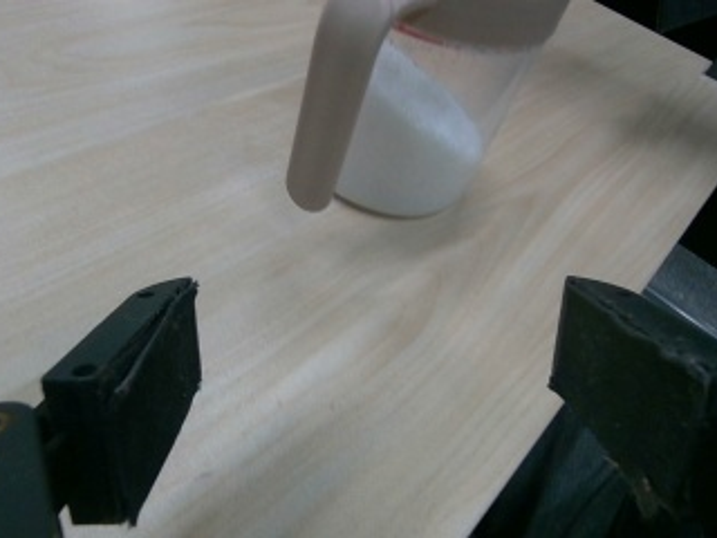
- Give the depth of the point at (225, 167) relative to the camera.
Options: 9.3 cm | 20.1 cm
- 20.1 cm
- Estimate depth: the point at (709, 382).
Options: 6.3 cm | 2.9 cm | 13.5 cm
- 6.3 cm
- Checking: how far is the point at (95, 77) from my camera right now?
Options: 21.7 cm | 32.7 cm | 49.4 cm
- 21.7 cm
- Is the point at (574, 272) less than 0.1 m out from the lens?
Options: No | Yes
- No
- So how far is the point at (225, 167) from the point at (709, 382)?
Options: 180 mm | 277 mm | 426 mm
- 180 mm
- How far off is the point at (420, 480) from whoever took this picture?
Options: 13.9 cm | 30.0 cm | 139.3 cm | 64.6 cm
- 13.9 cm
